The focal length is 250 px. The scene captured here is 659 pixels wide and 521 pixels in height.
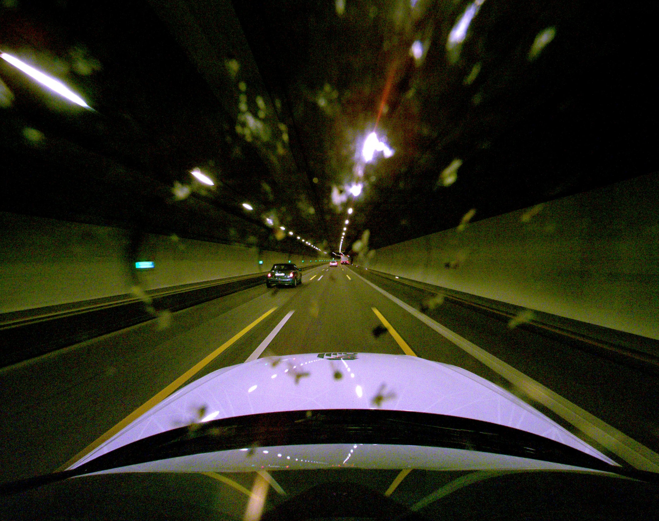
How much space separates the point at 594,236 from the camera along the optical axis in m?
5.60

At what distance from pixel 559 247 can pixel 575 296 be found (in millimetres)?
1331

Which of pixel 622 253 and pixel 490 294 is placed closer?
pixel 622 253

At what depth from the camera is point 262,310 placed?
764cm

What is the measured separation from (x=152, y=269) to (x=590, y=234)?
17475 millimetres

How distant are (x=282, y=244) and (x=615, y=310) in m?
39.6

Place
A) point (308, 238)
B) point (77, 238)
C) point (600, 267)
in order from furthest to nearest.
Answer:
1. point (308, 238)
2. point (77, 238)
3. point (600, 267)

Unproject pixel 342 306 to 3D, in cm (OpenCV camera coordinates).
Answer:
(27, 154, 806)

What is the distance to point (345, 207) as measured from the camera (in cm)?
1757

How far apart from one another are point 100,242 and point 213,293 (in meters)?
5.33

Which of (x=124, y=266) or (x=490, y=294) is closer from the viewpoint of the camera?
(x=490, y=294)

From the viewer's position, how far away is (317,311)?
24.4ft

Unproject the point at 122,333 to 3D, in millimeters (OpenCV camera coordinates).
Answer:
(-4625, 1607, 5388)

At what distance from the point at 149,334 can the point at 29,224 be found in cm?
681

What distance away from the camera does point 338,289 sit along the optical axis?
1260 cm

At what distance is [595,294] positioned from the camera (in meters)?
5.44

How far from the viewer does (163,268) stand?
14.1 metres

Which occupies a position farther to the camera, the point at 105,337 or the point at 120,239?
the point at 120,239

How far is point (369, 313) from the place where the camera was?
7.00 m

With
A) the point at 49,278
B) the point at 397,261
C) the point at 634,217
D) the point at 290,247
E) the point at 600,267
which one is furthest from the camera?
the point at 290,247

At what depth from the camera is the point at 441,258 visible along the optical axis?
1370 cm

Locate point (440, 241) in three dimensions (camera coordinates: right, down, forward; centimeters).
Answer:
(592, -97, 1364)

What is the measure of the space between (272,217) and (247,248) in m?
9.01
